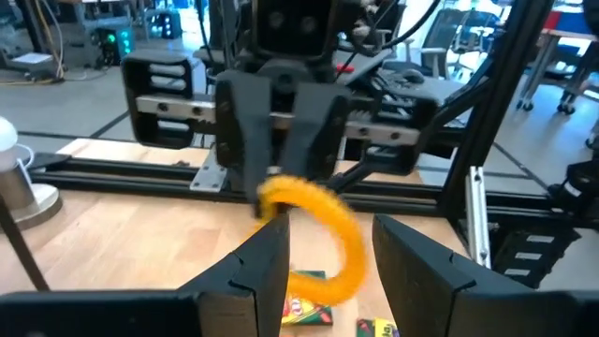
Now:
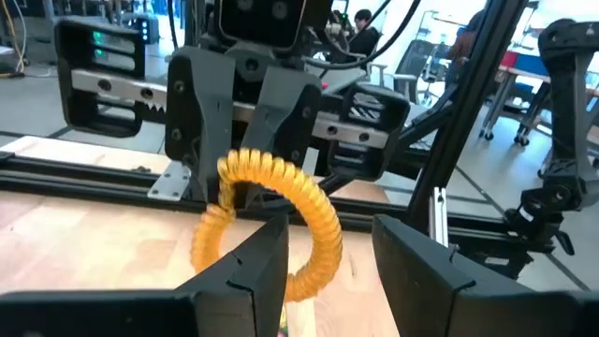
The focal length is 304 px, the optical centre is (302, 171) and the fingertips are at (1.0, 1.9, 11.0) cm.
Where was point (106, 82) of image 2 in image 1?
[164, 105]
